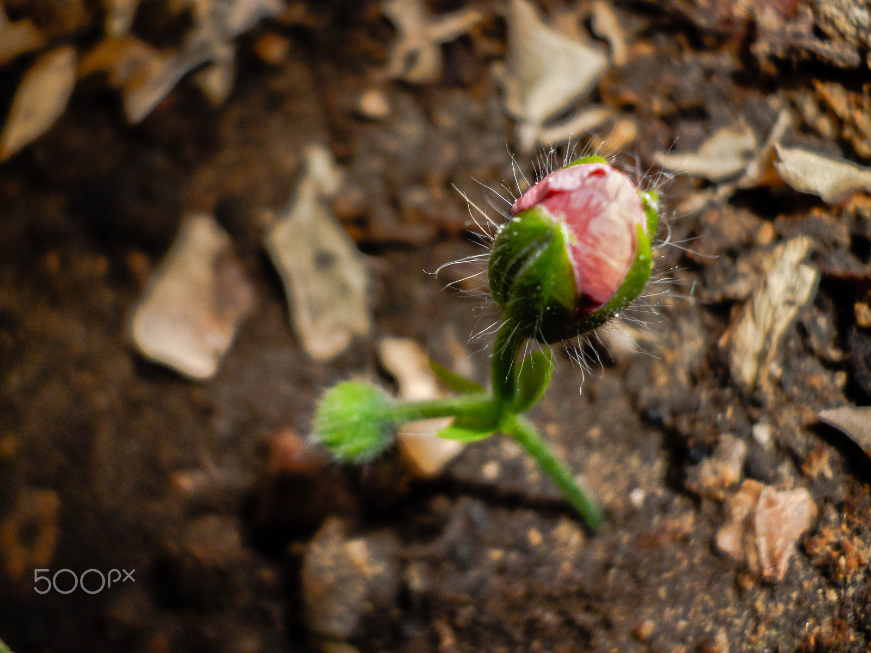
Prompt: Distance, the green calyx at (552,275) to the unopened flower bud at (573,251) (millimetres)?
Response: approximately 2 mm

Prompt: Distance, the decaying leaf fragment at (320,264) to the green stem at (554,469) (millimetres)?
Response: approximately 35 mm

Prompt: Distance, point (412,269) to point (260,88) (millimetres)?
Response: approximately 28 mm

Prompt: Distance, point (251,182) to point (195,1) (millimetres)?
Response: approximately 21 mm

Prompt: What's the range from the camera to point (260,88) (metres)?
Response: approximately 0.084 m

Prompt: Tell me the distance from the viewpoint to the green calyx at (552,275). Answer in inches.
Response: approximately 1.8 in

